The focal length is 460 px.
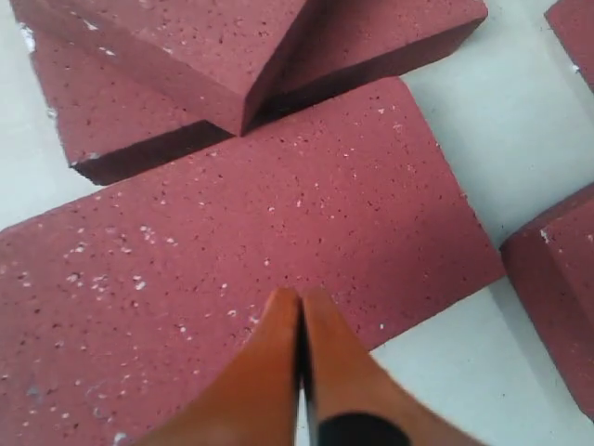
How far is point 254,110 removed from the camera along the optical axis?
0.212m

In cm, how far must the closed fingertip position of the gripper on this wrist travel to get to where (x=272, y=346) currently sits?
3.4

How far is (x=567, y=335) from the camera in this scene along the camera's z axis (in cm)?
24.3

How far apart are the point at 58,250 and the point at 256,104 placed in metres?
0.107

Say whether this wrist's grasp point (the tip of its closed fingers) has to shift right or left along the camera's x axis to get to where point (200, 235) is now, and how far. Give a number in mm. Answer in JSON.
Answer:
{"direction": "left", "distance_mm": 45}

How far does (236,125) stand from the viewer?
0.207 metres

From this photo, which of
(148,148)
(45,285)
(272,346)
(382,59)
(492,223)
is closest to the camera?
(272,346)

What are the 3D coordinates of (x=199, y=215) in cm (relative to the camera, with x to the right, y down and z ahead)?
(-4.4, 0.6, 21.0)

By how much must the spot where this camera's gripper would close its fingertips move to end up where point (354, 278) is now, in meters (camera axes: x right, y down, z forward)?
(0.026, 0.004, 0.096)

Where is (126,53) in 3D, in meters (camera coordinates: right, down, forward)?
(-0.071, -0.062, 0.193)

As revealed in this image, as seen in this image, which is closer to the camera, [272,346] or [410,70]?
[272,346]

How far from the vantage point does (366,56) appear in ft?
0.800

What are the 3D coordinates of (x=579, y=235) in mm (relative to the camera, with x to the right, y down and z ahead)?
(141, 17, 229)

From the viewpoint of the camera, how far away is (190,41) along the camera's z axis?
6.89 inches

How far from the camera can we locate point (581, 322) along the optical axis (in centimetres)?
22.7

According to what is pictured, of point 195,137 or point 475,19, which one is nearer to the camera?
point 195,137

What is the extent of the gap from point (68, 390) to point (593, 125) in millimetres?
344

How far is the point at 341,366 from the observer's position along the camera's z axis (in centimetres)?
7.9

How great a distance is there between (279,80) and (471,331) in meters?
0.179

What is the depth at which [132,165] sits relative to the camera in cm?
23.2

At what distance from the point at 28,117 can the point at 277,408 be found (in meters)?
0.251

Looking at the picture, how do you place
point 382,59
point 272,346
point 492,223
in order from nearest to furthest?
point 272,346
point 382,59
point 492,223

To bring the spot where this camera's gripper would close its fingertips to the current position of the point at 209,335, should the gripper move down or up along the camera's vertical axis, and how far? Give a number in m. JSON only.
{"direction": "down", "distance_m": 0.026}

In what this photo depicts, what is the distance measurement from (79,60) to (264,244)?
0.401 feet

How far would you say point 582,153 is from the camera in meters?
0.307

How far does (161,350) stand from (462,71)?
0.826 ft

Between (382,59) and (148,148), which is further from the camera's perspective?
(382,59)
